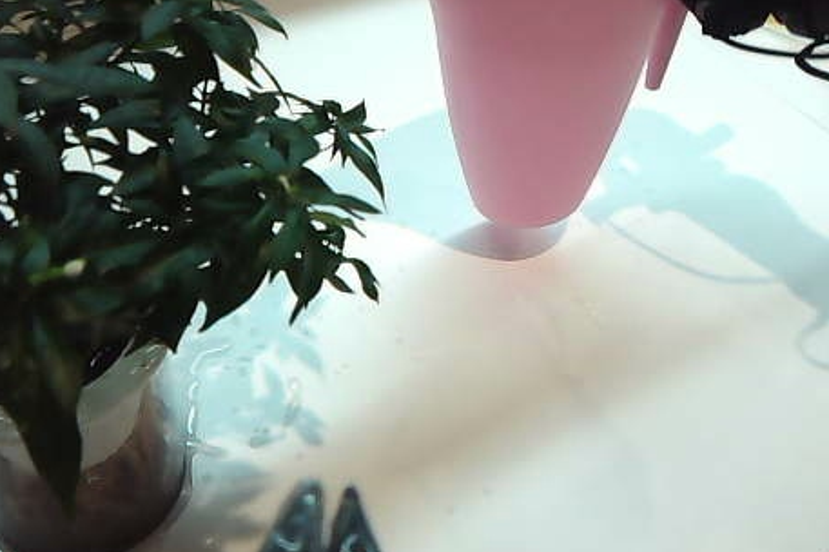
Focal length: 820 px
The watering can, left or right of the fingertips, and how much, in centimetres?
8.0 cm right or so.

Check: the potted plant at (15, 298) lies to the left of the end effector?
Yes.

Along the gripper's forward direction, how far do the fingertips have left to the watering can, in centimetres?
Looks like 35.6 cm.

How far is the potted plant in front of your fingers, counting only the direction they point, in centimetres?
7.8 cm from the fingertips.

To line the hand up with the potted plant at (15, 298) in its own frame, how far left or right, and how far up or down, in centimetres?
It's 7.6 cm left and 2.7 cm down.

